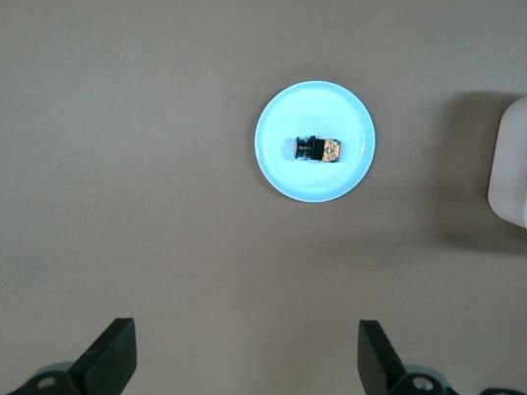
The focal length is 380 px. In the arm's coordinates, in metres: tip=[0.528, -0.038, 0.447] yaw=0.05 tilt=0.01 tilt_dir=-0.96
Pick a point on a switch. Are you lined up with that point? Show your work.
Switch: pixel (316, 149)
Where the gripper would land: (263, 210)
Offset right in the image ≈ 0.083 m
Offset up in the image ≈ 0.095 m
Image right, in the arm's axes = (cos(yaw), sin(yaw)) = (cos(0.05), sin(0.05)) = (0.999, 0.050)
Image up, in the arm's axes = (-sin(yaw), cos(yaw)) = (-0.050, 0.999)
Move = offset right × image right + offset up × image up = 0.083 × (0.999, 0.050) + 0.095 × (-0.050, 0.999) = (0.078, 0.099) m
Target = tip + move = (0.528, -0.038) + (0.078, 0.099) = (0.606, 0.061) m
Distance to move = √(0.078² + 0.099²) = 0.126 m
Lined up (within 0.02 m)? 0.126 ≥ 0.02, so no
